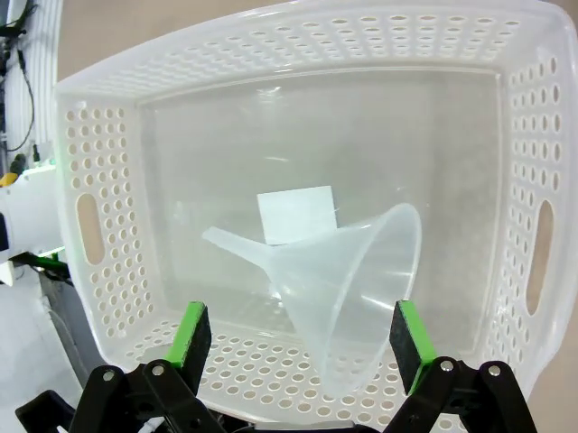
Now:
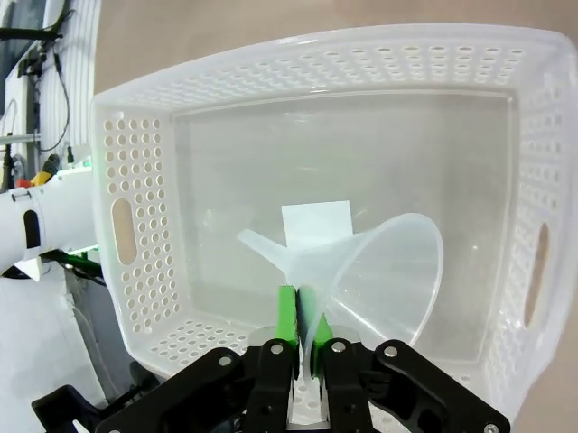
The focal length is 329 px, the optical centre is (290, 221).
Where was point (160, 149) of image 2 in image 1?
[125, 139]
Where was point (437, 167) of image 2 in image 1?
[423, 147]
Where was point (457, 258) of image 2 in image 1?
[446, 243]
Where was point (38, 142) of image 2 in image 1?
[4, 143]
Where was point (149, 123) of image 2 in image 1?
[113, 112]
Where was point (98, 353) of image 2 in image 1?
[78, 355]
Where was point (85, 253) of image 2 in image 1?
[55, 255]
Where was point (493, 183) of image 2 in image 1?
[482, 163]
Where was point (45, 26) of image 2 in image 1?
[9, 22]
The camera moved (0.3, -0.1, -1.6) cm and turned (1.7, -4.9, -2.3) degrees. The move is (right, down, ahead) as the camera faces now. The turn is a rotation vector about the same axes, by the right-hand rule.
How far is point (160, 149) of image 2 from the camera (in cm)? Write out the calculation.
Same point in image 1: (125, 139)
Lens distortion: too large to triangulate
Depth ~ 26.4 cm
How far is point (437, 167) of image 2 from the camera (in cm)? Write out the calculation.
Same point in image 1: (423, 147)
Lens distortion: too large to triangulate
Depth ~ 18.8 cm
